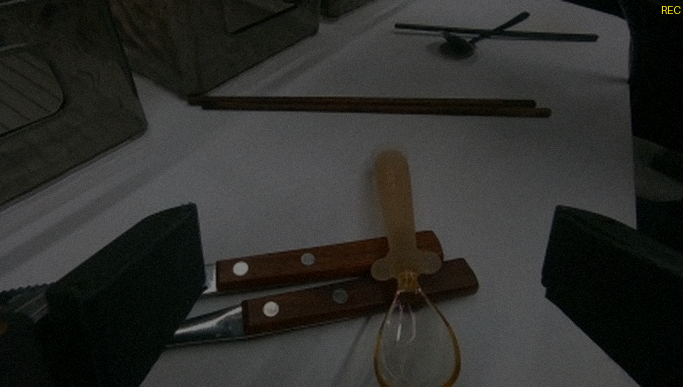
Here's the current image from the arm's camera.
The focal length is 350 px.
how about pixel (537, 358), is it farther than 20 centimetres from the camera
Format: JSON {"answer": false}
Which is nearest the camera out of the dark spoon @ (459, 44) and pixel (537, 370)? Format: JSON {"answer": "pixel (537, 370)"}
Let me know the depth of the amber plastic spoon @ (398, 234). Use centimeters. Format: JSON {"answer_cm": 15.0}
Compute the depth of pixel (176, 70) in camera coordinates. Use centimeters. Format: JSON {"answer_cm": 20.9}
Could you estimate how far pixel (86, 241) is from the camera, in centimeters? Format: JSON {"answer_cm": 14.9}
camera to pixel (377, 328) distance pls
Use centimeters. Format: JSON {"answer_cm": 14.1}
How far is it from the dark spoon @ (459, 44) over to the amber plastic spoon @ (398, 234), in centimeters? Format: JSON {"answer_cm": 24.2}
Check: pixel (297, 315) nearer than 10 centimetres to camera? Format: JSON {"answer": false}
